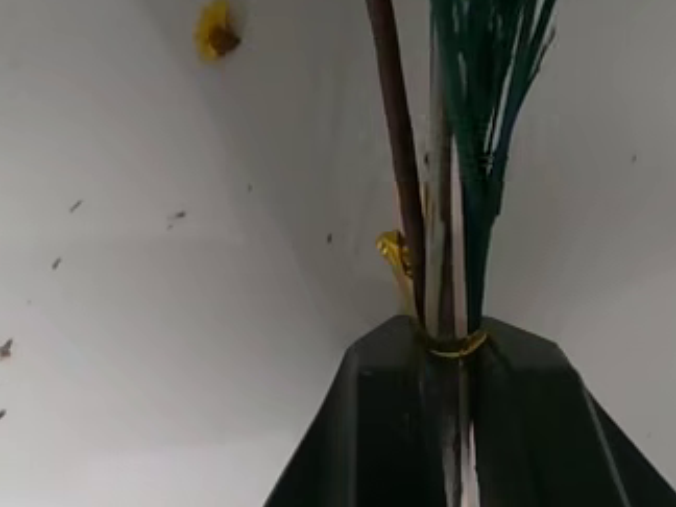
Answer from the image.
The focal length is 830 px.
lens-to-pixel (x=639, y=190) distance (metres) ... 0.108
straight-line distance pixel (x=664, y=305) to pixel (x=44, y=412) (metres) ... 0.086
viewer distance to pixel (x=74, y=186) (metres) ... 0.102
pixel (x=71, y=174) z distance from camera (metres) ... 0.102
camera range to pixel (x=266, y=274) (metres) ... 0.107
